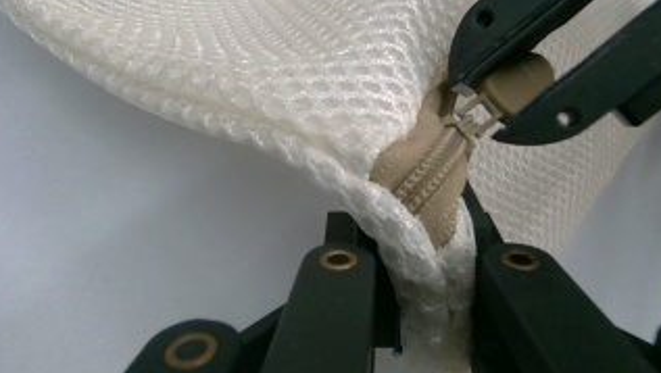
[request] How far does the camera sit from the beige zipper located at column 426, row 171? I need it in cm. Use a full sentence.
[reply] The beige zipper located at column 426, row 171 is at a depth of 7.3 cm.
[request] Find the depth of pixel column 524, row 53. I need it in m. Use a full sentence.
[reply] Measured from the camera, pixel column 524, row 53 is 0.078 m away.
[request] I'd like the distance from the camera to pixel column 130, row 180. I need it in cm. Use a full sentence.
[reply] In this image, the depth of pixel column 130, row 180 is roughly 12.0 cm.
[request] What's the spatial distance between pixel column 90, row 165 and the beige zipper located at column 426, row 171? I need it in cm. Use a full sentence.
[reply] Measured point to point, pixel column 90, row 165 and the beige zipper located at column 426, row 171 are 8.9 cm apart.
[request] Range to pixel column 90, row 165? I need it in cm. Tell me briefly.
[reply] Pixel column 90, row 165 sits 11.9 cm from the camera.
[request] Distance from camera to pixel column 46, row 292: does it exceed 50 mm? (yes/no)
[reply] yes
